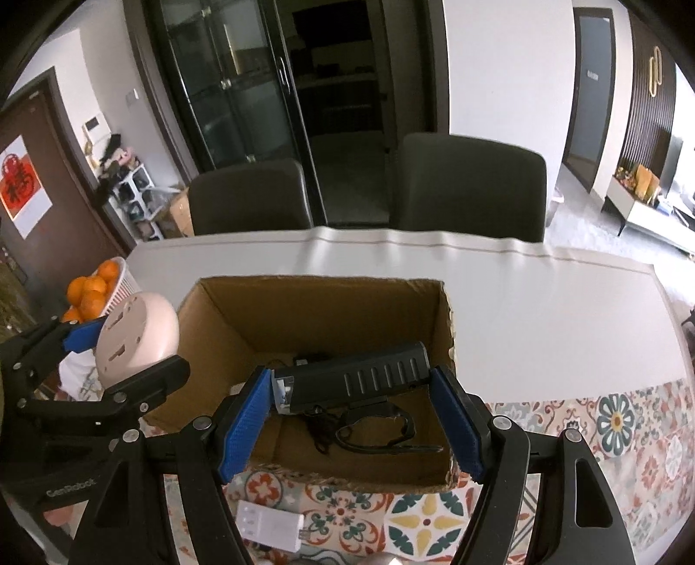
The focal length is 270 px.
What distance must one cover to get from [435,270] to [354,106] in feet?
9.600

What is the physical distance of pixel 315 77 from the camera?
2196 mm

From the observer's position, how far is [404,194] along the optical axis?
0.596 m

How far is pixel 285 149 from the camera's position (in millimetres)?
1298

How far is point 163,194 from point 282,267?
152.7 centimetres

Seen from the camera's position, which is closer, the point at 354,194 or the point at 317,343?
the point at 317,343

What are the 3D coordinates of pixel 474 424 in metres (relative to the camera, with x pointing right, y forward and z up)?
(0.039, 0.072, -0.040)

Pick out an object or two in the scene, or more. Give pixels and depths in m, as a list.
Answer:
- cardboard box (217, 313): 0.269 m
- white table (543, 313): 0.323 m
- black flashlight (351, 378): 0.112 m

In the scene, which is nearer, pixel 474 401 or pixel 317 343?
pixel 474 401

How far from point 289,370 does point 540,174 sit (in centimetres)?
65.2

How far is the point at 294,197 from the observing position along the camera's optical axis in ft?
1.699

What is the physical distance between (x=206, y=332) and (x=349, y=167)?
89.39 inches

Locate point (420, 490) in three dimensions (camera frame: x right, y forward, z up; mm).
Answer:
(36, 111, -100)

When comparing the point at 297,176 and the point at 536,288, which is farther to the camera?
the point at 297,176

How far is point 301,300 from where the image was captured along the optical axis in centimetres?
23.3

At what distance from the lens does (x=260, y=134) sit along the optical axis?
123.0cm

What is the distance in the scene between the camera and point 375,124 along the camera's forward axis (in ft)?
8.395

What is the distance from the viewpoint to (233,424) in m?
0.074
